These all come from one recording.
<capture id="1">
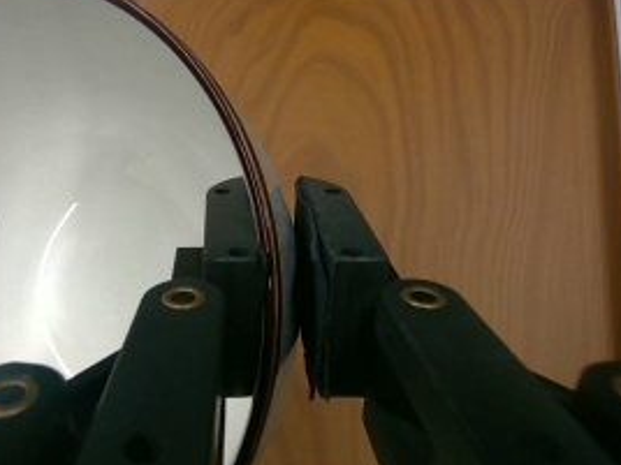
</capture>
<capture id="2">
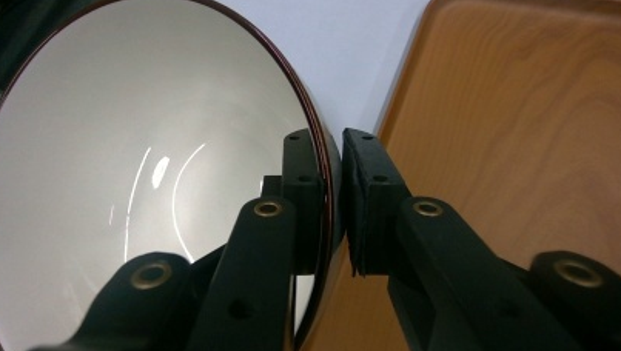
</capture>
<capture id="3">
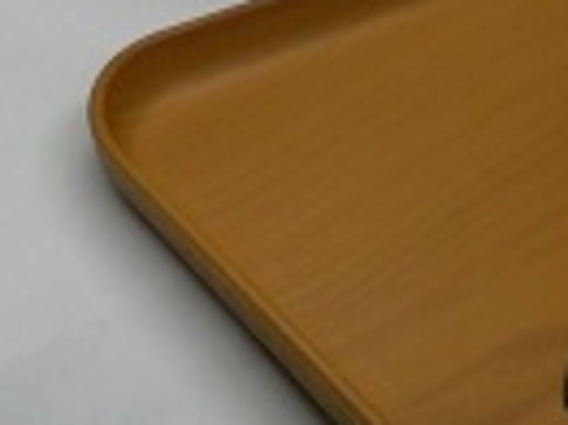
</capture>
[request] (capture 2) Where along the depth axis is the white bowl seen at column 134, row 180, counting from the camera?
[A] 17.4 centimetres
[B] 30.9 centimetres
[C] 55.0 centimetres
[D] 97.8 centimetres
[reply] A
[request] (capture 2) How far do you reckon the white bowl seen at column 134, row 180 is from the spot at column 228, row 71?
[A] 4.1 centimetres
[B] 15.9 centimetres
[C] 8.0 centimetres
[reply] C
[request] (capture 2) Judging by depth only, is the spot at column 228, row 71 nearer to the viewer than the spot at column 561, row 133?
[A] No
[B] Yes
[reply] B
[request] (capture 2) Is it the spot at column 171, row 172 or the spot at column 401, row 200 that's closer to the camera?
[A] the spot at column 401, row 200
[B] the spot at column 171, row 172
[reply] A
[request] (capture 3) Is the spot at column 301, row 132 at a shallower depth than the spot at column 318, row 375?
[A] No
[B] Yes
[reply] A
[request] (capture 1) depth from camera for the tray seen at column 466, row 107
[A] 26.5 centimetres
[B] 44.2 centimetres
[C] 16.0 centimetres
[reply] A
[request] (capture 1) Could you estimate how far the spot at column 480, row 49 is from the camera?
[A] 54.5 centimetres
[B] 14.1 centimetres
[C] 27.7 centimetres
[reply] C
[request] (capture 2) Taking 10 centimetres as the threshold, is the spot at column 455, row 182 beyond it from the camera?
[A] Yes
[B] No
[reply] A
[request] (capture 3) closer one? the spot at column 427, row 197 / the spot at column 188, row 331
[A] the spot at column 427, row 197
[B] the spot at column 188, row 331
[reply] B
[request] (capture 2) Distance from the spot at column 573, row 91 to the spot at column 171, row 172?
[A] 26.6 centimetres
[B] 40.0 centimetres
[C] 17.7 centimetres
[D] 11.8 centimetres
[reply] A
